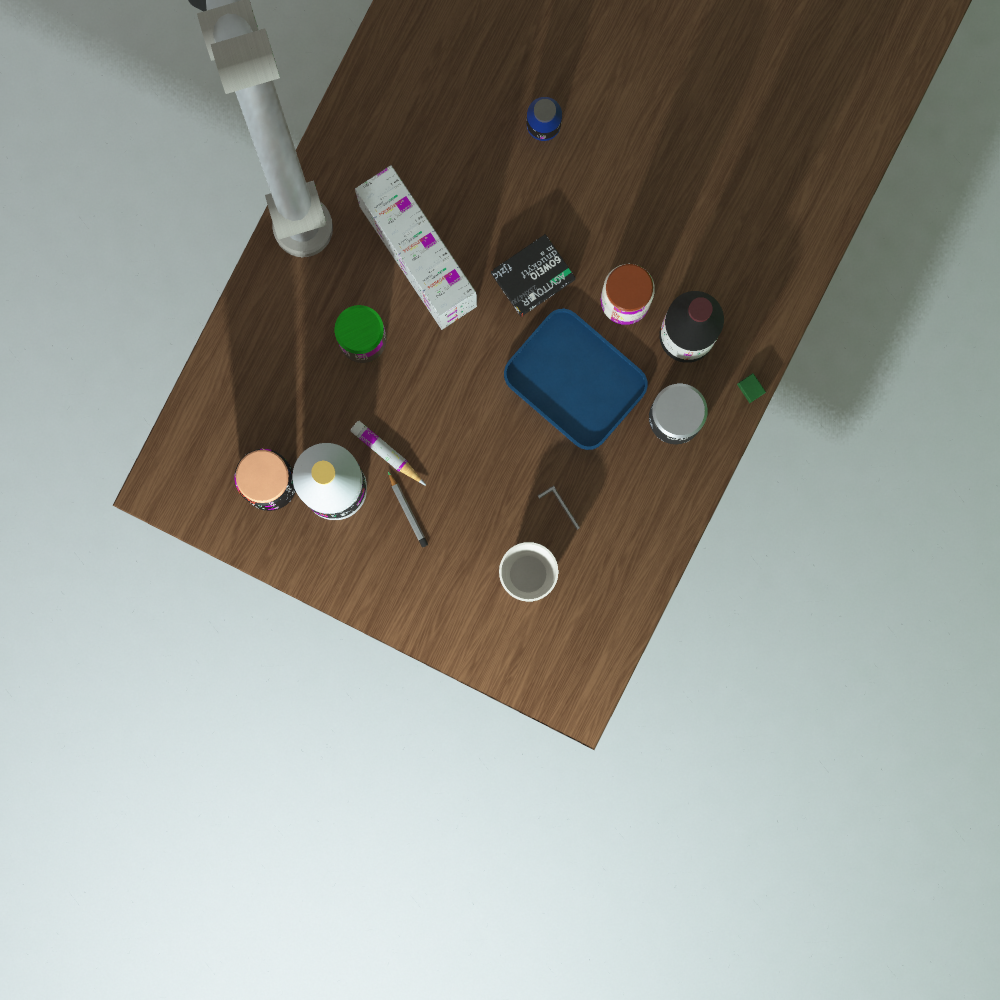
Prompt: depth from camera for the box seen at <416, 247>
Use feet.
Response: 14.1 ft

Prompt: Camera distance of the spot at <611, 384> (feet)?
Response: 14.6 ft

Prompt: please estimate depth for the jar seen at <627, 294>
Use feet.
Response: 14.1 ft

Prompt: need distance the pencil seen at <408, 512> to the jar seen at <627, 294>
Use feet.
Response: 1.4 ft

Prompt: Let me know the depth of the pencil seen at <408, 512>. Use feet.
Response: 14.5 ft

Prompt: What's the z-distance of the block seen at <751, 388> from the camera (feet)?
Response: 14.5 ft

